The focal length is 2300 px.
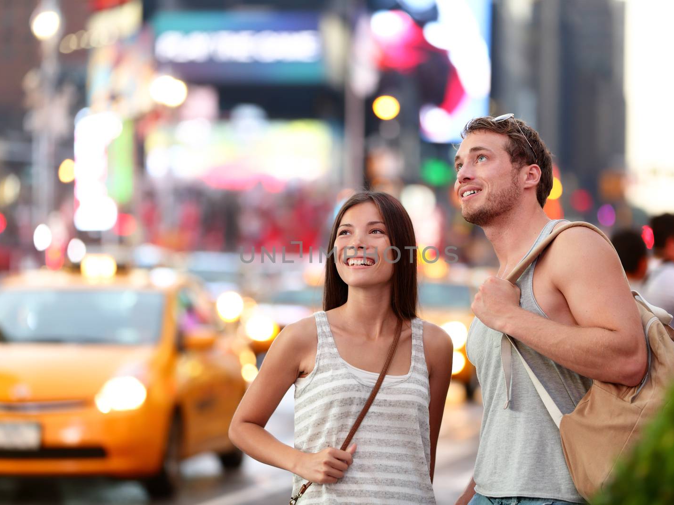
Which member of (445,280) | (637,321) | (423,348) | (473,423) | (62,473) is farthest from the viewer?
(445,280)

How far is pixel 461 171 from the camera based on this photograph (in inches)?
272

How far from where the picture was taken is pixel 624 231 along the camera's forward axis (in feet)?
52.4

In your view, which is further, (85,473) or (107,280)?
(107,280)

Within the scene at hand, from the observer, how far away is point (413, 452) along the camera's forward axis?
680 cm

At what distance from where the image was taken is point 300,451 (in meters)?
6.72

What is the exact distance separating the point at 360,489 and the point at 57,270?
48.1ft

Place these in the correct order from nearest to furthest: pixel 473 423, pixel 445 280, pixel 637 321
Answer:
pixel 637 321
pixel 473 423
pixel 445 280

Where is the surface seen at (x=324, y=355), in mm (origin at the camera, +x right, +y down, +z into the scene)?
(-38, 308, 6906)

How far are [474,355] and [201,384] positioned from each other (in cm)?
1203

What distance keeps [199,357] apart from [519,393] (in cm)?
1299

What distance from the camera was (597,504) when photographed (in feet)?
11.1

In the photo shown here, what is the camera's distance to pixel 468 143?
22.9 feet

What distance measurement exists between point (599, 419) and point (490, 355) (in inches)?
31.3

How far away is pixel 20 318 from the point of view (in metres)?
18.7

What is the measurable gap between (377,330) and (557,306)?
3.19ft

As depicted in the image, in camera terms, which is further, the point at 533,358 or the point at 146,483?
the point at 146,483

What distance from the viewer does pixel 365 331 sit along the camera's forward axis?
718 cm

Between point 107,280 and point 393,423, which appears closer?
point 393,423

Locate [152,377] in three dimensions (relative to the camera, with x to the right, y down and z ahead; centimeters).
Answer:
(-137, 93, 1715)

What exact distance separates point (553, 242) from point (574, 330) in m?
0.44

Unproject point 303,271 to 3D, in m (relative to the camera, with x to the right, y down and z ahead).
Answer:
(-1.05, 0.59, 72.07)

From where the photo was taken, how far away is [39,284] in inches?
766
